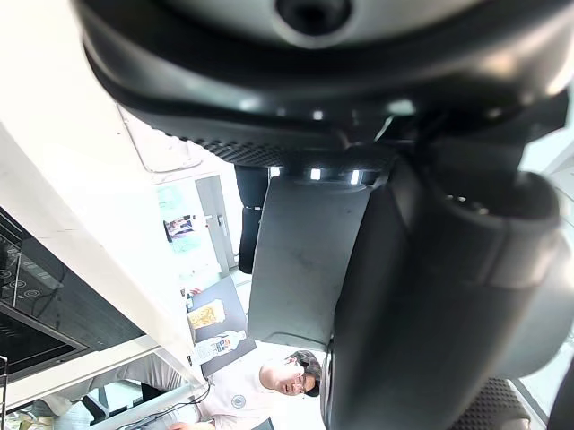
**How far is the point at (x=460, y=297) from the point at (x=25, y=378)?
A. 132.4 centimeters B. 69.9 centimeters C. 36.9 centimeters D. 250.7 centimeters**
B. 69.9 centimeters

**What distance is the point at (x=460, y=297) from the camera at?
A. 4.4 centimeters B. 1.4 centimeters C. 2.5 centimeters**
A. 4.4 centimeters

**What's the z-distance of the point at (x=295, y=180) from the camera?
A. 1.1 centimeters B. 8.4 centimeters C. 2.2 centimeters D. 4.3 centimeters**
B. 8.4 centimeters

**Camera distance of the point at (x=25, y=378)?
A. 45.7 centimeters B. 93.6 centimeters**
A. 45.7 centimeters

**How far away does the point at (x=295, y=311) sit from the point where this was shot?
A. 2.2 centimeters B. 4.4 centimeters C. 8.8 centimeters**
C. 8.8 centimeters

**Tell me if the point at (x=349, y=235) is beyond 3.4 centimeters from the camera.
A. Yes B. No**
A. Yes

